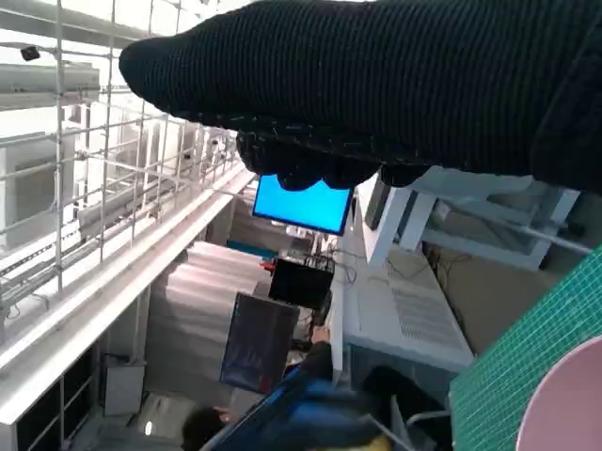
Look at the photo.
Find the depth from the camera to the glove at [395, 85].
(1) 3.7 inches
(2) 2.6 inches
2
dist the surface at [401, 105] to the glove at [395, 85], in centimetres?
0.4 centimetres
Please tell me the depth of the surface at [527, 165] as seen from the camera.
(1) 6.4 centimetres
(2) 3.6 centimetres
1
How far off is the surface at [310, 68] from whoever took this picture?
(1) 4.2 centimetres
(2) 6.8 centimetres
2
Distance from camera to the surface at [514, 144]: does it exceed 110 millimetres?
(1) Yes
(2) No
2
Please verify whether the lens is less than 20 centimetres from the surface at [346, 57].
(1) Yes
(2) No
1
